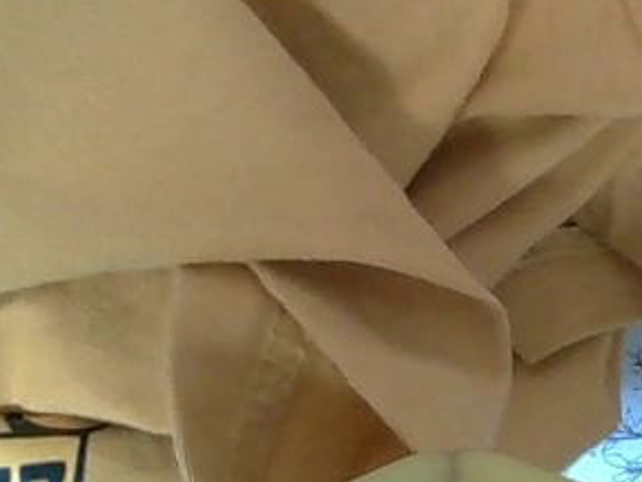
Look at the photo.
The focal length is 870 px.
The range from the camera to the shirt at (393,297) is 5.4 in.
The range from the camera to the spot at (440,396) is 5.3 in.
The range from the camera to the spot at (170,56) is 5.5 in.
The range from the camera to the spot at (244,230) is 5.1 in.
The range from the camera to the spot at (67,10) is 5.8 in.
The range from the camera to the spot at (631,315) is 7.2 in.
